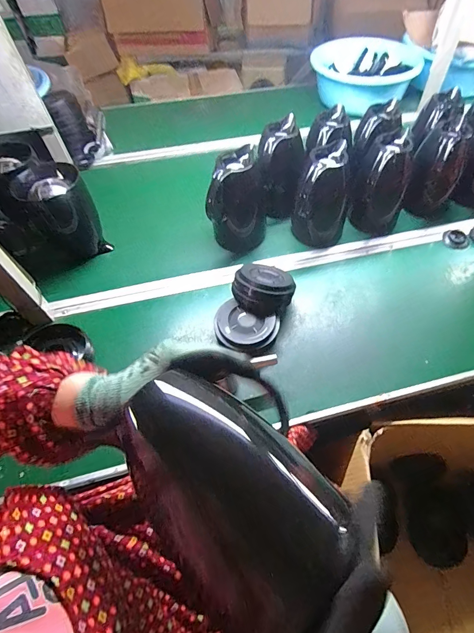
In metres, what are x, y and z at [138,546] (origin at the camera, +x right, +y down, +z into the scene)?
(-0.108, 0.257, 0.400)

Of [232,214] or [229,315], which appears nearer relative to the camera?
[229,315]

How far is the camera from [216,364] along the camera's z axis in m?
0.34

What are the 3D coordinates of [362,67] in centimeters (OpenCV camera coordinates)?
(40.2, -78.9, 103.4)

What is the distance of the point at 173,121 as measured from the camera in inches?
46.77

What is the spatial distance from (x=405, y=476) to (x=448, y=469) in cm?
9.4

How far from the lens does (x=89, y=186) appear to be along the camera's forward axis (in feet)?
2.88

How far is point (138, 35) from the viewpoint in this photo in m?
1.59

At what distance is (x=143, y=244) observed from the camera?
2.818ft

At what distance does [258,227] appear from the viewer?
2.645 feet

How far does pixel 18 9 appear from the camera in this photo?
1.51 metres

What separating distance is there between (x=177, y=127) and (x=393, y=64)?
2.404 feet

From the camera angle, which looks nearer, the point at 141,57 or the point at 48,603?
the point at 48,603

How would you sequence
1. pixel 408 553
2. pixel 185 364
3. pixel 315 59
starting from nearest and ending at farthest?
pixel 185 364 → pixel 408 553 → pixel 315 59

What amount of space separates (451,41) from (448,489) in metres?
1.16

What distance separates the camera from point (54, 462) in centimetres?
37.1

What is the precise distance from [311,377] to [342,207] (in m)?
0.40

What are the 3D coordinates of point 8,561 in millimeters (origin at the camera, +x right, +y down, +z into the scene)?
(-153, 165, 247)

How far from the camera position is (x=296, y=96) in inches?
47.27

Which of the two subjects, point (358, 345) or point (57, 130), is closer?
point (358, 345)

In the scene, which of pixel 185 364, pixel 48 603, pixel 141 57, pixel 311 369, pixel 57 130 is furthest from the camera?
pixel 141 57

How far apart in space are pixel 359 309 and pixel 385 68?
0.86 m

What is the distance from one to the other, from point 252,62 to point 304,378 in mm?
1786
